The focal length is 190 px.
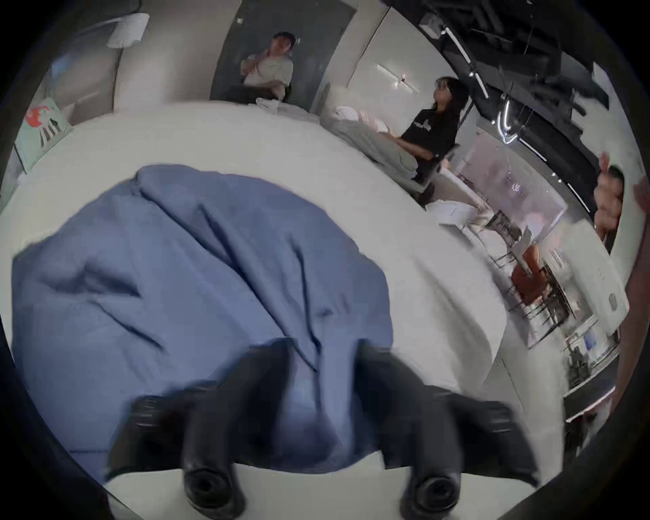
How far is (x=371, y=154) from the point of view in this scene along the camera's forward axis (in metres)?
0.97

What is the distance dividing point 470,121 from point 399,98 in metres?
3.08

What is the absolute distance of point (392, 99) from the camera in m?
2.51

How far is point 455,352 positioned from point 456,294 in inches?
4.67

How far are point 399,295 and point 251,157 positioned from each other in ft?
1.18

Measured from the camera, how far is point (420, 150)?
94.8cm

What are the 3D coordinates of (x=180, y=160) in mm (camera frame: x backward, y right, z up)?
(-242, -251, 172)

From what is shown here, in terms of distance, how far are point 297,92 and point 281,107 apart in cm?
208.8

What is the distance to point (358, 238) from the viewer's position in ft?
0.92

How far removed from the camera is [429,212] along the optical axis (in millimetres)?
1494

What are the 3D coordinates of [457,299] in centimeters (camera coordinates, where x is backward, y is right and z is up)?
(-28.0, 22.9, -6.8)

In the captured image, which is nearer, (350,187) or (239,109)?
(350,187)

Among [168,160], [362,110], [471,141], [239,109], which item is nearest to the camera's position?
[168,160]

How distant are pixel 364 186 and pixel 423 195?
43.54 inches

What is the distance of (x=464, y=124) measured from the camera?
3533 mm

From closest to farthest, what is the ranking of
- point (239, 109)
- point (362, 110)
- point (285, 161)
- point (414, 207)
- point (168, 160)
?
point (168, 160)
point (285, 161)
point (414, 207)
point (239, 109)
point (362, 110)

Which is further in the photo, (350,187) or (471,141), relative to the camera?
(471,141)

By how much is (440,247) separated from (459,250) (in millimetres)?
118

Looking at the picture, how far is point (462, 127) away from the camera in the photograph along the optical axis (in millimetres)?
3589

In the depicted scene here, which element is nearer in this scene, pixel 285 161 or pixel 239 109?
pixel 285 161

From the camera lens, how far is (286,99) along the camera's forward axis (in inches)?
50.64

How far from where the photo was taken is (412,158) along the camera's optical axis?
38.13 inches

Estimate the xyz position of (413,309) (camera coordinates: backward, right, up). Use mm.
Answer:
(-231, 116, -65)
